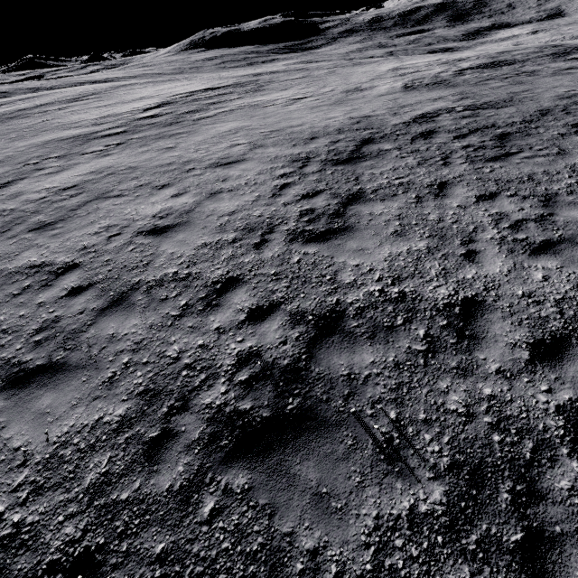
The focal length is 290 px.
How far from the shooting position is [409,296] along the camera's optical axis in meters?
4.75

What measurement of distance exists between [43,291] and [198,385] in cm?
468

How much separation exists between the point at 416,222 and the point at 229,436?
215 inches

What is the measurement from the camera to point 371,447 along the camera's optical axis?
341 centimetres

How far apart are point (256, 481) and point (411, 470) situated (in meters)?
1.76

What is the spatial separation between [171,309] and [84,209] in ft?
20.6

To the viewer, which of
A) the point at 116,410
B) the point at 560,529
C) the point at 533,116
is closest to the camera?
the point at 560,529

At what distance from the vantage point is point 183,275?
19.5 feet

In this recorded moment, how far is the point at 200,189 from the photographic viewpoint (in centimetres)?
891

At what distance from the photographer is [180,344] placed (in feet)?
15.6

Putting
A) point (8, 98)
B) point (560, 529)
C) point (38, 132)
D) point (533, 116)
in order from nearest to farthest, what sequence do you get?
point (560, 529) → point (533, 116) → point (38, 132) → point (8, 98)

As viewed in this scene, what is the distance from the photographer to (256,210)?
7.49 metres

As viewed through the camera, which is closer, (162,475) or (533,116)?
(162,475)

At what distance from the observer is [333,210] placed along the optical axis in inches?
276

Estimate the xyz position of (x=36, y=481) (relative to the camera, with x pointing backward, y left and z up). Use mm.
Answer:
(-3623, 3165, -2417)

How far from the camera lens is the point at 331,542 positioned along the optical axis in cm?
291

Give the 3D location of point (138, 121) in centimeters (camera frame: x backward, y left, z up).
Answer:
(-1855, 965, 1075)

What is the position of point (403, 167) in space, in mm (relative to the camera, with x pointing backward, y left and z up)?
(-8242, -3258, 3464)

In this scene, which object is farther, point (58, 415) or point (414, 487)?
point (58, 415)

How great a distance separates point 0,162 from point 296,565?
22190 mm

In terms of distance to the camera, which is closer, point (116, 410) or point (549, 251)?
point (116, 410)

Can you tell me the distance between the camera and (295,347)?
14.5 feet

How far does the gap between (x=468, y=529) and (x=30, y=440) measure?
18.0ft
